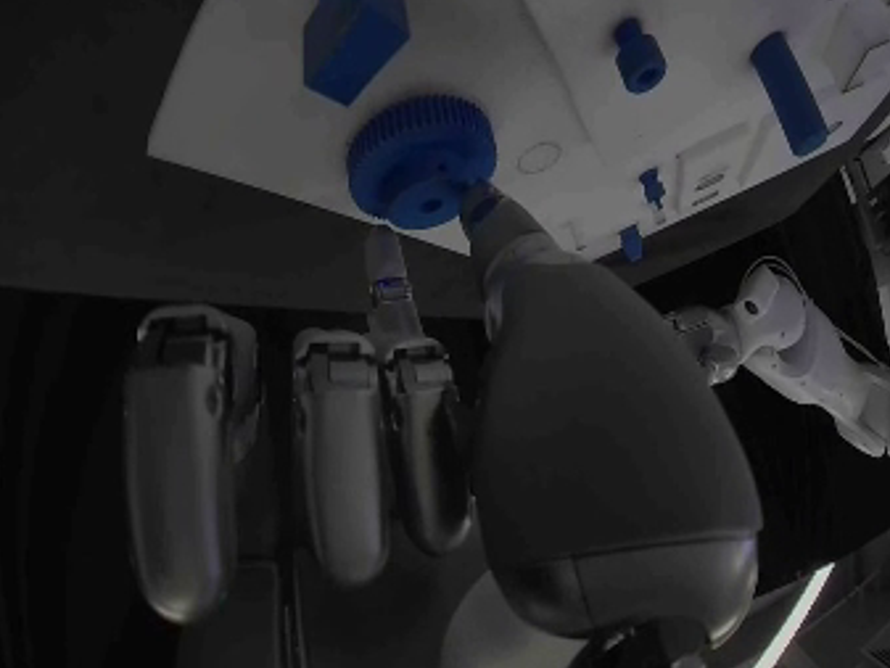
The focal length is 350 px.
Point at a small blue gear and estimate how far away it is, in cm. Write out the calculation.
Pixel: (410, 165)
Opposite edges: (367, 213), (473, 107)
Span in pixels = sqrt((473 - 367)^2 + (213 - 107)^2) = 150 px
Physical span ≈ 5.4 cm
Distance = focal length * physical span / span in pixels = 350 * 5.4 / 150 = 12.6 cm
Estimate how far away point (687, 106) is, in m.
0.13
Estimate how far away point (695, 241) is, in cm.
47.6
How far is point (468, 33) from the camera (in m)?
0.10
